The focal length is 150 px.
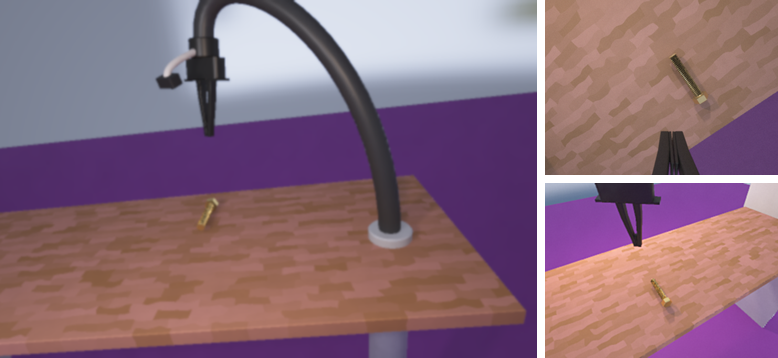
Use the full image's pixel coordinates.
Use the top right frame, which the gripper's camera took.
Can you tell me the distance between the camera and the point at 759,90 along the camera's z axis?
1.180 feet

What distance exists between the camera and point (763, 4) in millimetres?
318

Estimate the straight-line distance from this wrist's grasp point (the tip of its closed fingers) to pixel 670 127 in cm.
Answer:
25.1

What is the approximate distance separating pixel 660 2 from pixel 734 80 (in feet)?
0.787

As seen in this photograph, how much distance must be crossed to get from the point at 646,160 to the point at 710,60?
0.306m

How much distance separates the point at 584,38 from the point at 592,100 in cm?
14.5

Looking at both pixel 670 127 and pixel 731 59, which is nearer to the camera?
pixel 731 59

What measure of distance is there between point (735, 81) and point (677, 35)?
0.172 meters

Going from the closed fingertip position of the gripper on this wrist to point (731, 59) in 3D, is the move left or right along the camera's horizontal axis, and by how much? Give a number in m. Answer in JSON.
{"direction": "right", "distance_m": 0.150}

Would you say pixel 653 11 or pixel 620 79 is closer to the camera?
pixel 653 11

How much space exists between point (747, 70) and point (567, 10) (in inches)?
16.58

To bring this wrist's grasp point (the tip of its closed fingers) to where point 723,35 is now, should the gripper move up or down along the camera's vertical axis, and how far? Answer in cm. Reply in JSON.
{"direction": "up", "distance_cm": 16.1}

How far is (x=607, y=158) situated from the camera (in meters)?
0.410

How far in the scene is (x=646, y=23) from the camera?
13.02 inches

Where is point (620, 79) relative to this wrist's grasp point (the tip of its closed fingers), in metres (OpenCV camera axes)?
(-0.107, -0.065, 0.219)

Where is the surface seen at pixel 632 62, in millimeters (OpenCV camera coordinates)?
(-66, -58, 350)

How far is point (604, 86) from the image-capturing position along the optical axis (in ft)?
1.196

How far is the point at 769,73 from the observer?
350 millimetres

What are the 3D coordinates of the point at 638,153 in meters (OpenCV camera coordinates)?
(-0.061, 0.177, 0.405)

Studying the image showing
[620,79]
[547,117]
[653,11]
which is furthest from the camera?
[547,117]

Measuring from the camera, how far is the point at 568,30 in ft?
1.104

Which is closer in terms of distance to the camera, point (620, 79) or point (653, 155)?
point (620, 79)

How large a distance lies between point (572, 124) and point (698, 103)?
321 millimetres

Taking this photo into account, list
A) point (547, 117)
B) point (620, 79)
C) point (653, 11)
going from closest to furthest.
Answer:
point (653, 11)
point (620, 79)
point (547, 117)

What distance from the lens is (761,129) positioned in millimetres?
1375

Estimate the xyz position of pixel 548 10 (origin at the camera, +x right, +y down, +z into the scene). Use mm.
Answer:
(-246, -166, 328)

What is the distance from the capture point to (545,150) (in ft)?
1.337
